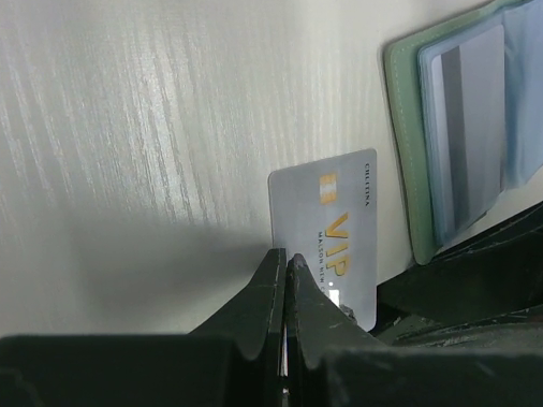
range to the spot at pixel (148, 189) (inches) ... 4.7
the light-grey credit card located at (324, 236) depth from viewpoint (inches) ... 6.4
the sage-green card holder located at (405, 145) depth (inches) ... 6.8
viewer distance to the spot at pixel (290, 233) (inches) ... 6.0
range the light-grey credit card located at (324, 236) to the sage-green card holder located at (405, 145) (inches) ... 2.0
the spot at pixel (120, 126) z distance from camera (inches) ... 4.4
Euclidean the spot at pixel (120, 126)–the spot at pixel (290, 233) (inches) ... 2.7
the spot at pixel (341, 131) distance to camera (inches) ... 6.2
